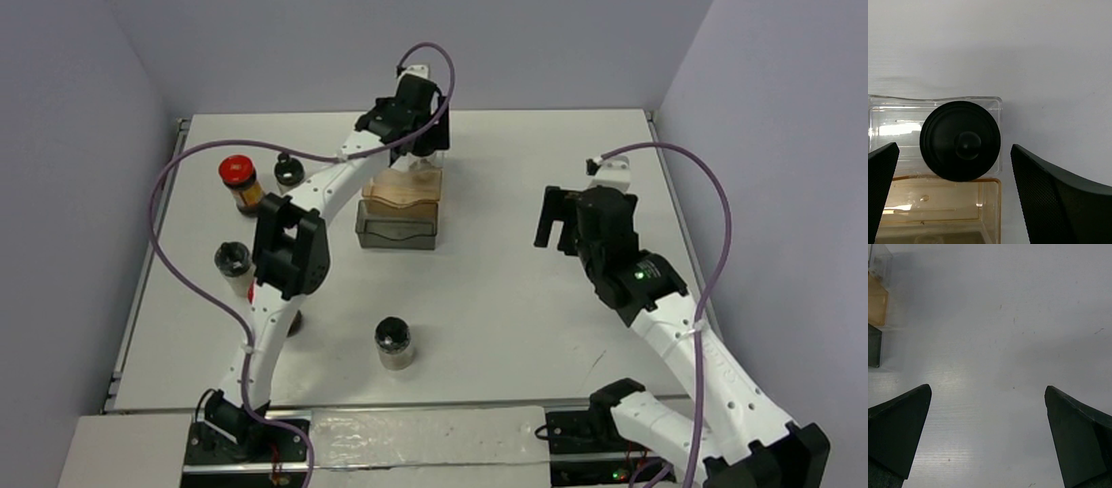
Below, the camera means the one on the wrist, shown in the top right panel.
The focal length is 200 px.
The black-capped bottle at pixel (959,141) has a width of 2.3 inches.
